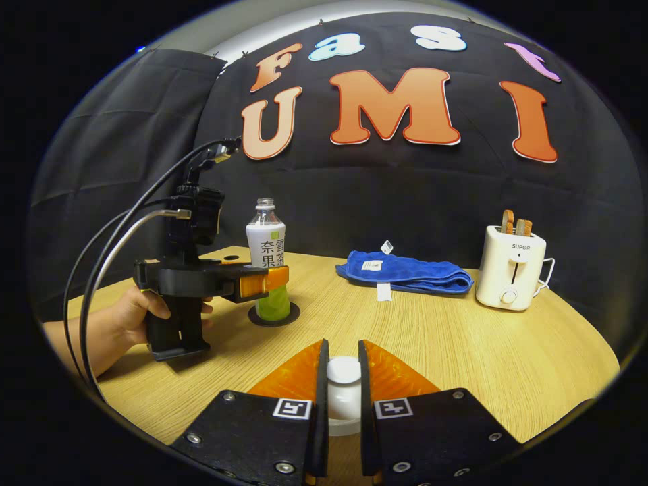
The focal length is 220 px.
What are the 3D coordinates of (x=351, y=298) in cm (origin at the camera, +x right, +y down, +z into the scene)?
(5.2, 12.1, 39.9)

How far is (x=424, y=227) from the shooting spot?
524 mm

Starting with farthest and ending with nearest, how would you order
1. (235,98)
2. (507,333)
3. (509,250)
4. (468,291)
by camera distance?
(235,98)
(468,291)
(509,250)
(507,333)

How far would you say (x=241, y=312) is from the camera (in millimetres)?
347

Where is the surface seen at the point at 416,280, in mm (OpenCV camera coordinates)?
(194, 89, 417)

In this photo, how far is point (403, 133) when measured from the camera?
0.468 metres

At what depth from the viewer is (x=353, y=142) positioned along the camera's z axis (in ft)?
1.770

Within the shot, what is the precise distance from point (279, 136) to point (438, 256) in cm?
65.3

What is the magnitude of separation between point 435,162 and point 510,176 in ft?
0.682

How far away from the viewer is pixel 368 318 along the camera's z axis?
32.2cm

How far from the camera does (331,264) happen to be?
0.615 m

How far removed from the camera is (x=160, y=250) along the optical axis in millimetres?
719

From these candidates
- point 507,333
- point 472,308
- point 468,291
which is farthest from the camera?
point 468,291

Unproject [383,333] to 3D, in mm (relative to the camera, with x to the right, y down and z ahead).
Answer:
(83, 148, 278)

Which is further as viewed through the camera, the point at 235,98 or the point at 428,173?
the point at 235,98

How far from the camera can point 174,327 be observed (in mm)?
170

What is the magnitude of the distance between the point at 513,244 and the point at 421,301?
0.695 ft

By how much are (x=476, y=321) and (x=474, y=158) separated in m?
0.426

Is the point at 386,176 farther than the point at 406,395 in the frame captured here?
Yes

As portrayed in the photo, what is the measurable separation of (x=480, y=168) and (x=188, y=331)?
0.658m

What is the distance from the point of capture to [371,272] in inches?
19.29

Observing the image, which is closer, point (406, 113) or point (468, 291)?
point (468, 291)

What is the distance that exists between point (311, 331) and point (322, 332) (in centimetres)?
1.6
